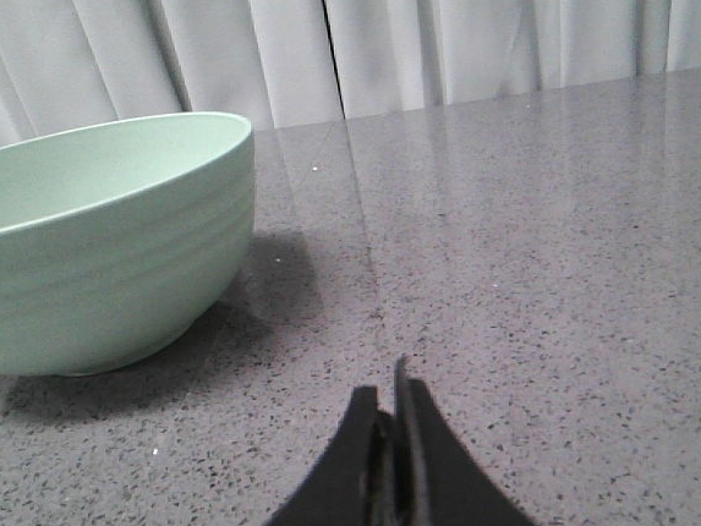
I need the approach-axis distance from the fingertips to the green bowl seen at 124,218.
12.4 cm
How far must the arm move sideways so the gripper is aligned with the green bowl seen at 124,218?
left: 10.2 cm
